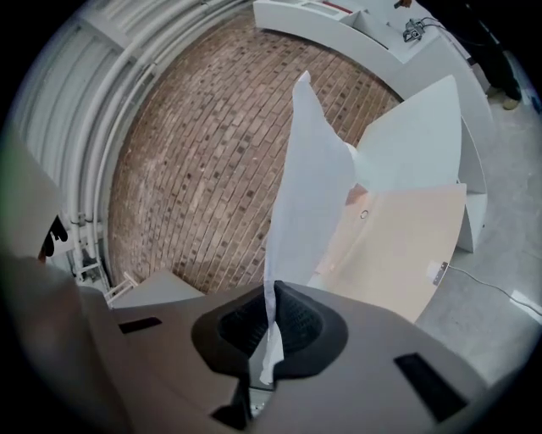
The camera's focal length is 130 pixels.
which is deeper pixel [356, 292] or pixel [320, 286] Pixel [320, 286]
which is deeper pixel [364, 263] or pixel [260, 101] Pixel [260, 101]
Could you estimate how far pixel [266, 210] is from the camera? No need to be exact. ~0.78 m
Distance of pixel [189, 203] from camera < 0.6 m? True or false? False
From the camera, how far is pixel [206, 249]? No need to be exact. ~0.83 m
